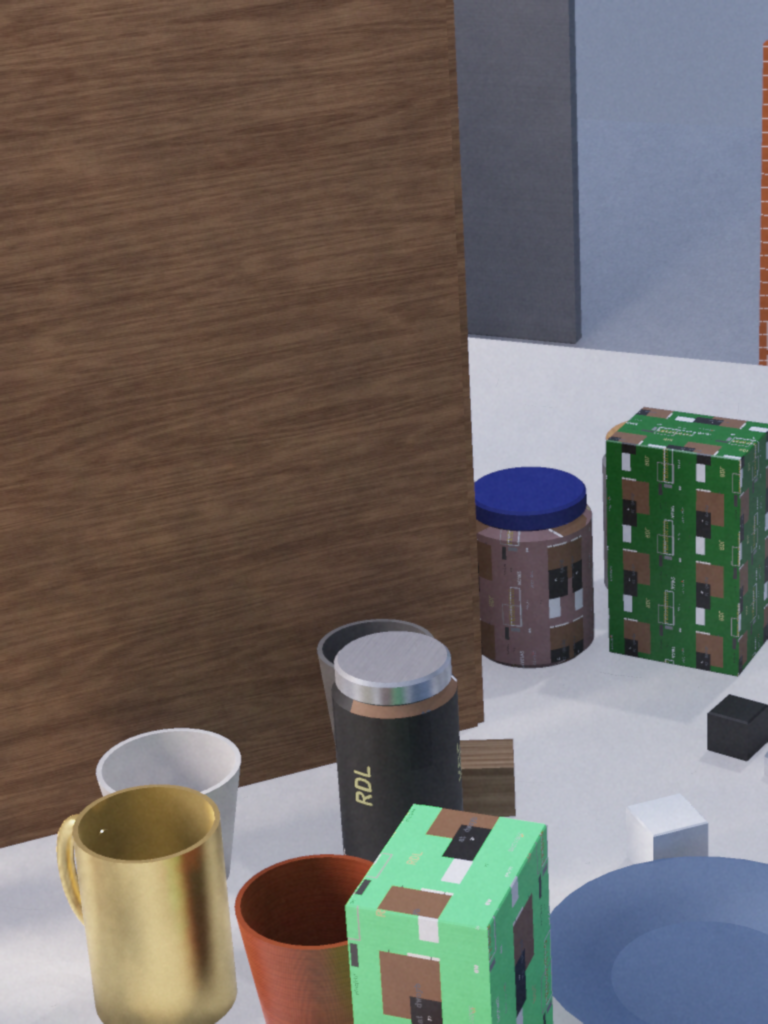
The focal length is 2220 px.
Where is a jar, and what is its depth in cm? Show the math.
Position in the image: (393, 735)
Edges: (336, 750), (459, 741)
Size in the image = √((459 − 336)² + (750 − 741)²) = 123 px
Physical size ≈ 7.1 cm
Depth = focal length × physical size / size in the image = 2220 × 7.1 / 123 = 128.1 cm
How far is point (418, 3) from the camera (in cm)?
127.1
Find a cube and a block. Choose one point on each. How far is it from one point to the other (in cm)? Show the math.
Cube: pixel (737, 727), depth ≈ 140.4 cm
Block: pixel (665, 830), depth ≈ 127.8 cm
Gap across the image ≈ 7.8 cm
Depth gap = 140.4 − 127.8 = 12.6 cm
Total distance = √(gap across the image² + depth gap²) = √(7.8² + 12.6²) = 14.8 cm
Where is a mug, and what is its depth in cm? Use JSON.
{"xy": [152, 904], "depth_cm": 114.9}
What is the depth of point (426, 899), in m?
1.01
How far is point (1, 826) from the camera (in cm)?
136.1
